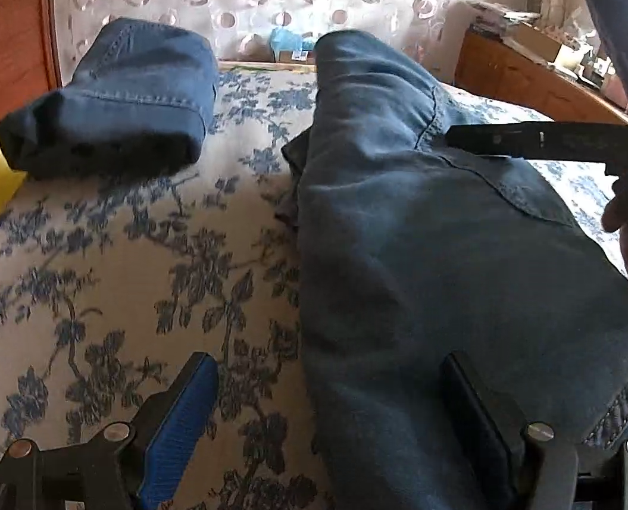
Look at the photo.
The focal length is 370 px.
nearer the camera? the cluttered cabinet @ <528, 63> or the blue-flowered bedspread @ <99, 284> the blue-flowered bedspread
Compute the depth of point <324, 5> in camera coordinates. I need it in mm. 1653 millimeters
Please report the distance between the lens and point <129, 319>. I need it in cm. 15.4 centimeters
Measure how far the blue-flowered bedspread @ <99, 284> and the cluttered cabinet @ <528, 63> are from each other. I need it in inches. 78.5 inches
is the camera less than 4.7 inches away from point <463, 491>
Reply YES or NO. YES
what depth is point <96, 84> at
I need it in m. 0.210 meters
